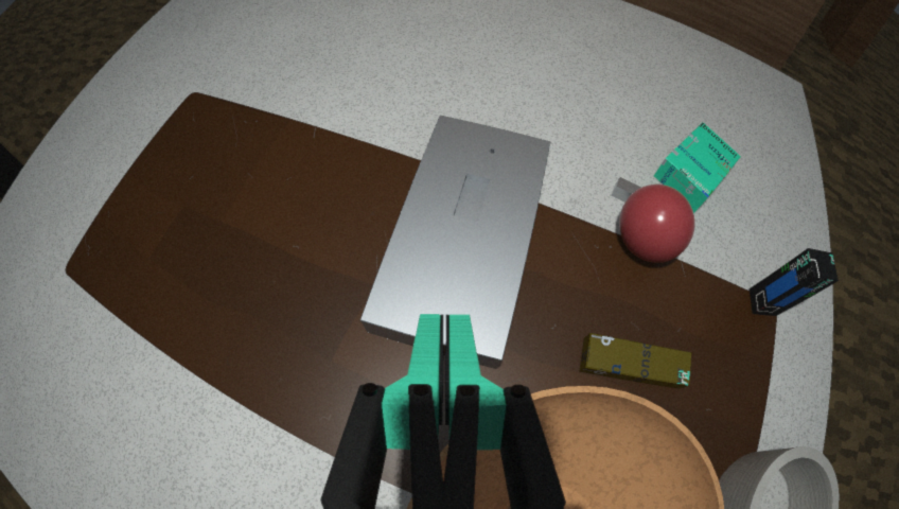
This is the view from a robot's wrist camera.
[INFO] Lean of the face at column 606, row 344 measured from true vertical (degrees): 90 deg
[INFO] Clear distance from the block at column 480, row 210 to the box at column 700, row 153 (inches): 3.9 inches
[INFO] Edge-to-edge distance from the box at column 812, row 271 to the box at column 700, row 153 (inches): 3.1 inches
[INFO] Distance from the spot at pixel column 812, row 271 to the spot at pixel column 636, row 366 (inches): 5.6 inches
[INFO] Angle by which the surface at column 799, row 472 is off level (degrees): 90 deg
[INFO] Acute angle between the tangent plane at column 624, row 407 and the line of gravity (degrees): 16 deg
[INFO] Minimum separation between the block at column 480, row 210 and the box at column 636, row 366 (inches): 2.1 inches
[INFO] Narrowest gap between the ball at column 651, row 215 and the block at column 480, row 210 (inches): 2.4 inches
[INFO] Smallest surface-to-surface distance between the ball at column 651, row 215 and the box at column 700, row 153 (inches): 1.3 inches
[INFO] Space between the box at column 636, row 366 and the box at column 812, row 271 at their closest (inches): 3.2 inches
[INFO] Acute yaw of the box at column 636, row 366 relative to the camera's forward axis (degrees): 79 deg
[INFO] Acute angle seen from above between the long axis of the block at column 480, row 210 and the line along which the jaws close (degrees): 75 deg
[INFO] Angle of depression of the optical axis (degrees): 65 deg
